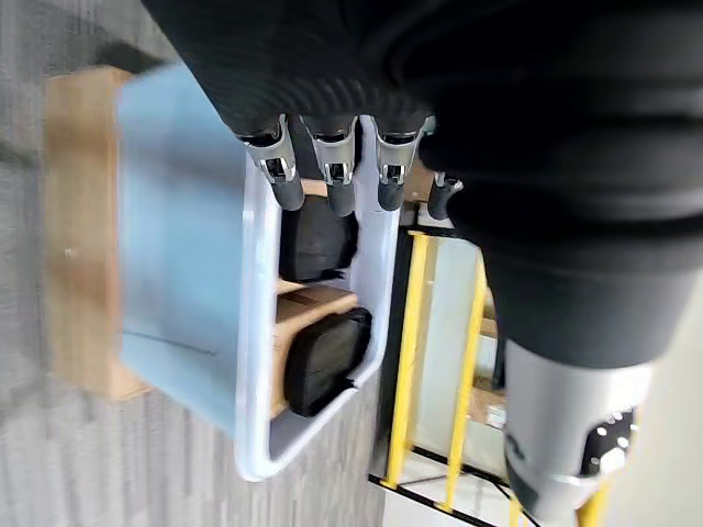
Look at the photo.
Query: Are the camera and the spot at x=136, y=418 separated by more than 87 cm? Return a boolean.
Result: False
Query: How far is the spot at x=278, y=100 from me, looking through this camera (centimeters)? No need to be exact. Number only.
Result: 8
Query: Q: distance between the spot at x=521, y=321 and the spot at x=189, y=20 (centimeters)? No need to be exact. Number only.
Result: 8
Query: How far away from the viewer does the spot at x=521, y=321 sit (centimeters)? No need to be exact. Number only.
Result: 6
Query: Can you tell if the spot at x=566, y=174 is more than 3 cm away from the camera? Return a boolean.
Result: True
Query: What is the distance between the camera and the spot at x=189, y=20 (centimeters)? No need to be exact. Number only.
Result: 6
